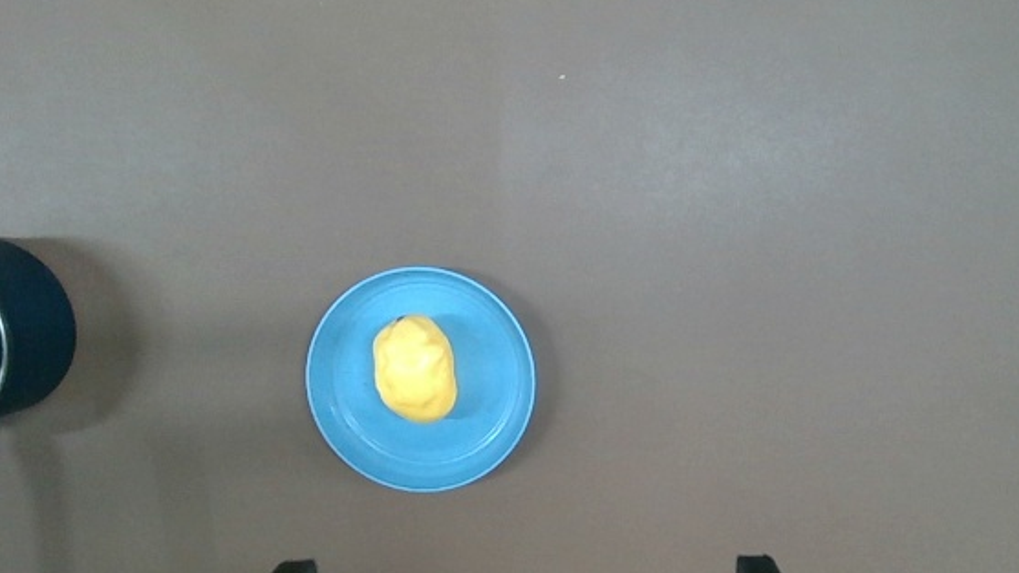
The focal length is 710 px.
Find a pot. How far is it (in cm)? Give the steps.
Pixel: (22, 350)
Edges: (31, 253), (31, 407)
Apparent size = 407 - 253 = 154 px
Real size ≈ 13.3 cm
Depth = focal length * real size / apparent size = 710 * 13.3 / 154 = 61.3 cm
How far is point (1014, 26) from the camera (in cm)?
59.1
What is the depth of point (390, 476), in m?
0.620
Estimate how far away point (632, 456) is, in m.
0.639
